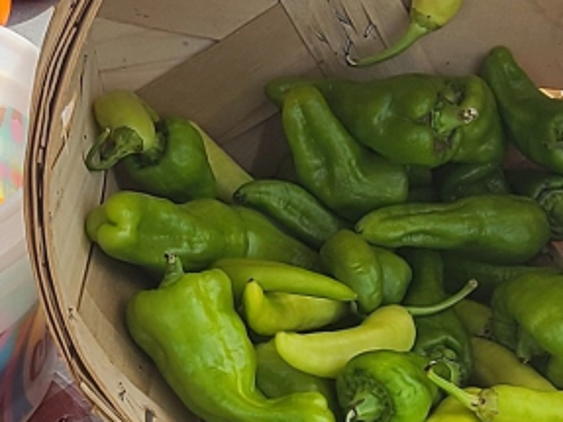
Question: Can you tell how far the green pepper located at column 187, row 232 is from the camera?
Answer: 1.095 m

Question: 0.8 m — is point column 344, row 193 closer than that to the camera? Write 1 for yes and 0 for no.
Answer: 0

Question: Determine the distance from the green pepper located at column 187, row 232 to point column 254, row 59.
Answer: 0.153 m

Question: What's the distance to point column 283, row 4 from the camera position?
Answer: 1.192 m

